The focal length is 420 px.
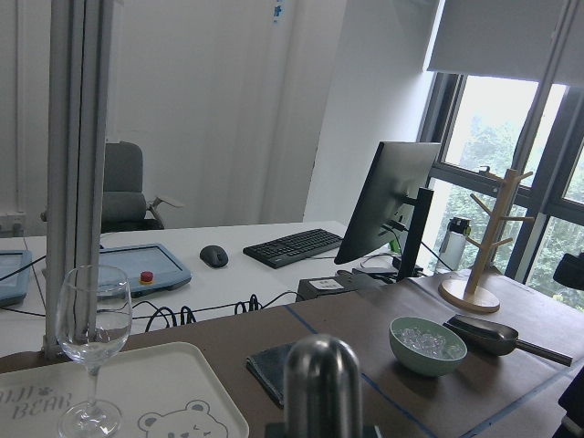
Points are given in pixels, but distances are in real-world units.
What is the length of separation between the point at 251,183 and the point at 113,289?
7.862 ft

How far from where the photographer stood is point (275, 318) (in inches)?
32.44

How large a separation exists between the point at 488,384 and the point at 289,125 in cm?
201.2

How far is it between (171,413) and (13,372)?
21.6 cm

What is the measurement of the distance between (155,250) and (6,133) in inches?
59.55

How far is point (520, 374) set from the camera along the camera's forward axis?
79.8 centimetres

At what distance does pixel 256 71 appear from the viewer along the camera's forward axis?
2.656m

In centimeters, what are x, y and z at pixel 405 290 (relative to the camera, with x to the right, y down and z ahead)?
(28.5, 17.4, 106.9)

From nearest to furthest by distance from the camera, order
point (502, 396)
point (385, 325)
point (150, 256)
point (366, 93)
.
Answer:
point (502, 396) → point (385, 325) → point (150, 256) → point (366, 93)

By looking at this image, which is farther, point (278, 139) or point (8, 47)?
point (278, 139)

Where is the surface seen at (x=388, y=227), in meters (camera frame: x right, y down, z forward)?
(0.277, 0.018, 1.229)

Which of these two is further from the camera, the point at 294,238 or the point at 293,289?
the point at 294,238

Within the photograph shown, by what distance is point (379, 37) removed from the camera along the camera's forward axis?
7.846 feet

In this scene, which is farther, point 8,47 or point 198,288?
point 8,47

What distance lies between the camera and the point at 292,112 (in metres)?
2.505

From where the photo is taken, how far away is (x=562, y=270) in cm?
42.0

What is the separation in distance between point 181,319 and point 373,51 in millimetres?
2068

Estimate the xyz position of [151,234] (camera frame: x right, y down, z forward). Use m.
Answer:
(-0.462, 0.041, 1.395)

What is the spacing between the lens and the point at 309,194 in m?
2.511

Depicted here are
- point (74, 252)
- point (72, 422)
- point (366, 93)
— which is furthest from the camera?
point (366, 93)

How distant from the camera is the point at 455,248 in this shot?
1.385 metres

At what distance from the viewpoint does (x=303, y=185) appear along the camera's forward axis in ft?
8.245

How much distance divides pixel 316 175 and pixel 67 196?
2.015 meters
